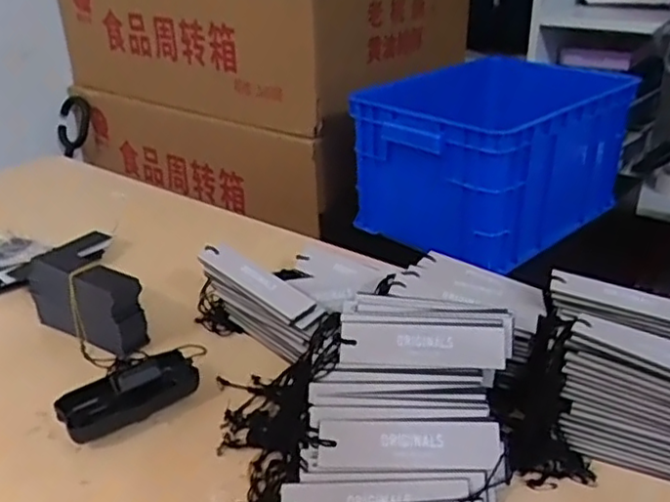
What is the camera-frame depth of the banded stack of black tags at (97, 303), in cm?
64.5
